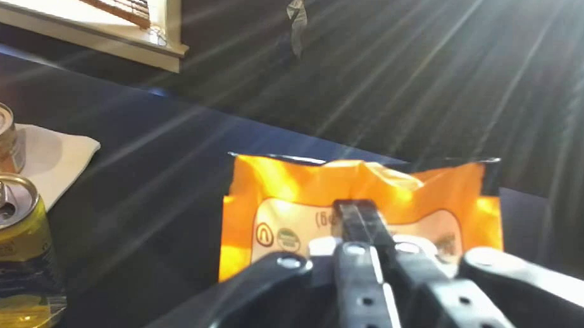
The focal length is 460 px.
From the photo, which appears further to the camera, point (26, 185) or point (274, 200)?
point (26, 185)

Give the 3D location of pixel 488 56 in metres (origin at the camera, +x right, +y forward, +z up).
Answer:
(0.440, 1.072, 0.242)

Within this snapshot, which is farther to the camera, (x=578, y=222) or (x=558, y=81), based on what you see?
(x=578, y=222)

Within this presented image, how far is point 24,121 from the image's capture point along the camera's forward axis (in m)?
0.61

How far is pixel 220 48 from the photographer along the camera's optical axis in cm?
121.6

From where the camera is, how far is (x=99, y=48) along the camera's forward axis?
1.27 meters

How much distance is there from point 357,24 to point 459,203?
0.98 meters

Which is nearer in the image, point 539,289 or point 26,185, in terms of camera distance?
point 539,289

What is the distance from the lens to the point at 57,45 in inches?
51.39

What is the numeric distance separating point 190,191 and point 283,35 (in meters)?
0.70

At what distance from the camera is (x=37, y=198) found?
32.1 cm

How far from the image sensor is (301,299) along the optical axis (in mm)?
119

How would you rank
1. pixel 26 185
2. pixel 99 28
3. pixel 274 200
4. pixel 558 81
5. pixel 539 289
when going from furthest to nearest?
pixel 99 28, pixel 558 81, pixel 26 185, pixel 274 200, pixel 539 289

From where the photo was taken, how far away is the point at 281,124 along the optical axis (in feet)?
4.34

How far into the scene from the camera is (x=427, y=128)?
4.028 ft

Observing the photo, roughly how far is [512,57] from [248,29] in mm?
617

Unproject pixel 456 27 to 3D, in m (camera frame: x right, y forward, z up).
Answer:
(0.361, 1.047, 0.301)

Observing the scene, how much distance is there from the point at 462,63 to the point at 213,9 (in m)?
0.61

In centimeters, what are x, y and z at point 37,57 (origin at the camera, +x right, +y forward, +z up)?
(-73.2, 131.4, 30.8)

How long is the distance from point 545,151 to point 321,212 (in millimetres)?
1180

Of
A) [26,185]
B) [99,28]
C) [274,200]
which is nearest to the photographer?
[274,200]

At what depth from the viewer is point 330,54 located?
1.16m

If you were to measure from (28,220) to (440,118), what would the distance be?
1.06 meters
